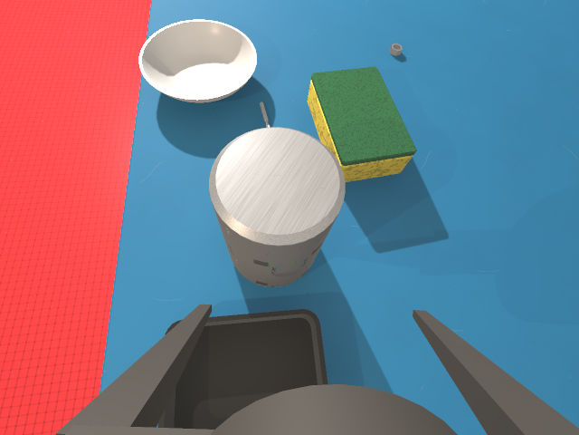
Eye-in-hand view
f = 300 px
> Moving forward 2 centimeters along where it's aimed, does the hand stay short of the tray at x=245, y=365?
Yes.
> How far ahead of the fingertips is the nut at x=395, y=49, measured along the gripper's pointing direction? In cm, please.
~25.8 centimeters.
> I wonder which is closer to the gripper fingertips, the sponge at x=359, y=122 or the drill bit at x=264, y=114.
The sponge.
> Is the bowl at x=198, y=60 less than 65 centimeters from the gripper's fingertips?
Yes.
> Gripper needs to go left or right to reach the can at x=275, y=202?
Left.
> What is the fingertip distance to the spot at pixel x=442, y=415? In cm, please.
~14.7 centimeters.
